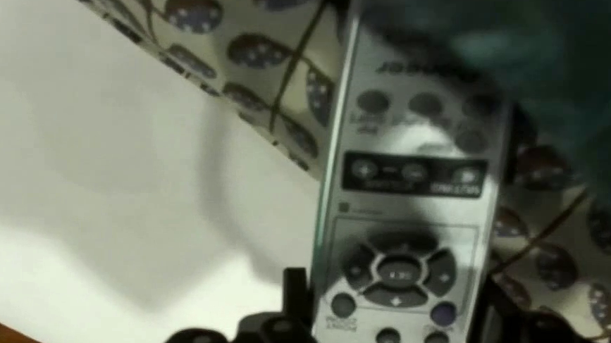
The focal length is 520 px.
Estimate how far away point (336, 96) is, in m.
0.13
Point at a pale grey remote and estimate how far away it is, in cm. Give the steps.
Location: (409, 201)
Opposite edges: (320, 191), (492, 219)
Size in pixels = √((492 - 320)² + (219 - 191)²) = 174 px
Physical size ≈ 4.5 cm
Distance from the camera = focal length × physical size / size in pixels = 520 × 4.5 / 174 = 13.4 cm
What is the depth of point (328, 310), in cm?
14.4
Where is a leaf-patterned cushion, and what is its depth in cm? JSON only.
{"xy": [571, 265], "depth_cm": 14.7}
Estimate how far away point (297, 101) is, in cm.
15.8
